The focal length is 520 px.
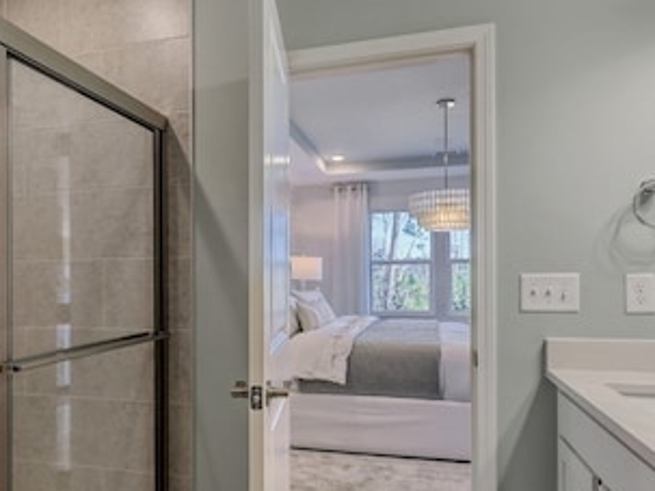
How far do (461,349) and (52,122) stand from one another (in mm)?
2746

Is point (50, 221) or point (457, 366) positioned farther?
point (457, 366)

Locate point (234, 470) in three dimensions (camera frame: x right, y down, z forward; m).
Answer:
(-0.38, 0.90, 2.01)

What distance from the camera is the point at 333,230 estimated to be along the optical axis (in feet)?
23.2

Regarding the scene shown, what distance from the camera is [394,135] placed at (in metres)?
5.43

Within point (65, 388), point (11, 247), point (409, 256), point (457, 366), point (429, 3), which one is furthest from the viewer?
point (409, 256)

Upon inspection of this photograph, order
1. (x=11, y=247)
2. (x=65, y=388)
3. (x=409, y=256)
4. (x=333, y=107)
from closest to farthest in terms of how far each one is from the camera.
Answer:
1. (x=11, y=247)
2. (x=65, y=388)
3. (x=333, y=107)
4. (x=409, y=256)

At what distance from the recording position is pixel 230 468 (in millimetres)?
2011

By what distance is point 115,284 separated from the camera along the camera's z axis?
6.14ft

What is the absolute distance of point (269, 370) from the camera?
4.32ft

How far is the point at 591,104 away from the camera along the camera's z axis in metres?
1.81

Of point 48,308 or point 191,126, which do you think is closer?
point 48,308

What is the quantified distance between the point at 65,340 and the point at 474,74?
1.66 metres

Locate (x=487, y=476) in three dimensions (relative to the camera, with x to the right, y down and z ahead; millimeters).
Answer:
(544, 804, 1790)

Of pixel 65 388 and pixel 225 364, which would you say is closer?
pixel 65 388

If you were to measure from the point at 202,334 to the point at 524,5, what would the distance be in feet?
5.51

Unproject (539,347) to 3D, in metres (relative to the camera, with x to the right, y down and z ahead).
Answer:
(0.71, 0.35, 1.80)

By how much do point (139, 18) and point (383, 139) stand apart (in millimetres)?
3665

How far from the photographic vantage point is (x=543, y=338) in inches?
70.8

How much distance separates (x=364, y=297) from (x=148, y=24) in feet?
17.0

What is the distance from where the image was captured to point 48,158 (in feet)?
5.20

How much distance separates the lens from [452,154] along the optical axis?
20.0 feet

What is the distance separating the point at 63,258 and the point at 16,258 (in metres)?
0.26
